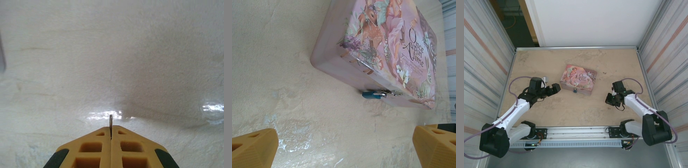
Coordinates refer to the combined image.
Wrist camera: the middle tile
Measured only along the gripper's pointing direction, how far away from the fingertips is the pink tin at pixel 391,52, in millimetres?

About 123 millimetres, forward only.

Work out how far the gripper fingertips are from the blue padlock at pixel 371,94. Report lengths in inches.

Estimated at 6 inches.

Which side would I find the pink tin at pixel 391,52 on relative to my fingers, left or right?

From what I can see, right.

